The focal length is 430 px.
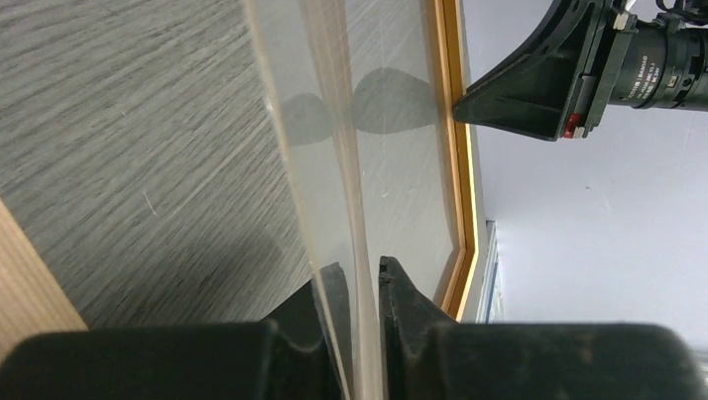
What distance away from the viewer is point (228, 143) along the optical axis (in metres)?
0.13

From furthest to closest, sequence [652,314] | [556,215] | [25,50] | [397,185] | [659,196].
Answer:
[652,314]
[556,215]
[659,196]
[397,185]
[25,50]

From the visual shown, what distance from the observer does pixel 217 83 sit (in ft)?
0.41

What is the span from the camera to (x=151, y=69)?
0.344 ft

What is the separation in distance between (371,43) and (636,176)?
47.3 centimetres

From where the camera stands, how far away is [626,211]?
564mm

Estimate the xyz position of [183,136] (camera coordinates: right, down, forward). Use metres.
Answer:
(-0.044, -0.017, 0.114)

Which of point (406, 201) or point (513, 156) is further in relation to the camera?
point (513, 156)

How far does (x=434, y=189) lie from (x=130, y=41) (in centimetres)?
26.3

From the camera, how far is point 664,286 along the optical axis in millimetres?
615

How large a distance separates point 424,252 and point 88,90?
0.26m

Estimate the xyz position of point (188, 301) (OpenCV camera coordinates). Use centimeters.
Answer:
(-4.4, 2.7, 11.5)

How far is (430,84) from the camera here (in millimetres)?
322

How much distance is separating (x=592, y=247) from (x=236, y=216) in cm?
63.0

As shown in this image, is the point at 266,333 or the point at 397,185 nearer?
the point at 266,333

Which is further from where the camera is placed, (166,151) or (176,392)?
(166,151)

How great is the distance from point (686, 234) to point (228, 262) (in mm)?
649

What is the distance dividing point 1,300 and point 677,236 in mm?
700

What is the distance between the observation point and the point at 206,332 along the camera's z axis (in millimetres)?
35

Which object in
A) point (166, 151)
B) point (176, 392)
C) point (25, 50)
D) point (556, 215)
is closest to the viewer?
point (176, 392)

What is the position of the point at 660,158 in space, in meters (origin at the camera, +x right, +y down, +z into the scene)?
(0.380, -0.051, 0.504)

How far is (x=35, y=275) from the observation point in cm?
8.1

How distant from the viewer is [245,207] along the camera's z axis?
0.445ft
